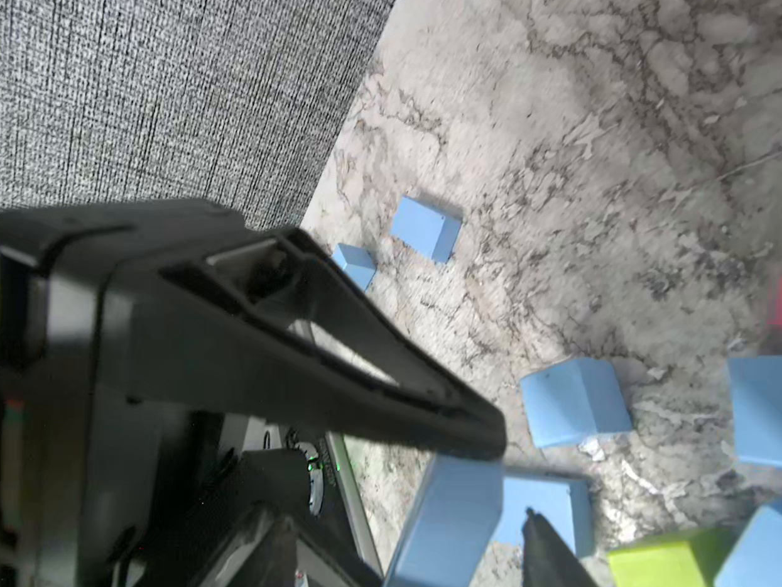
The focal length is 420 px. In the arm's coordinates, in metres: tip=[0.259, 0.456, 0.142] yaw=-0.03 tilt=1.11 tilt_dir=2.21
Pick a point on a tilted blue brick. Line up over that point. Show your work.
Tilted blue brick: pixel (430, 563)
Spot straight below the gripper: (662, 504)
Gap right in the picture ≈ 0.008 m (as if seen from straight overhead; perspective puts the point's pixel left of the landing spot)
Gap up in the picture ≈ -0.003 m
Picture right, in the arm's axes = (cos(yaw), sin(yaw)) = (cos(-0.03), sin(-0.03)) = (1.000, -0.030)
Picture up, in the arm's axes = (-sin(yaw), cos(yaw)) = (0.030, 1.000)
Move = gap right × picture right + gap up × picture up = 0.008 × (1.000, -0.030) + (-0.003) × (0.030, 1.000) = (0.008, -0.003) m
Goal = tip + move = (0.259, 0.456) + (0.008, -0.003) = (0.267, 0.453) m
Distance to move = √(0.008² + (-0.003)²) = 0.009 m
Lined up to begin with (within 0.02 m)? 0.009 < 0.02, so yes
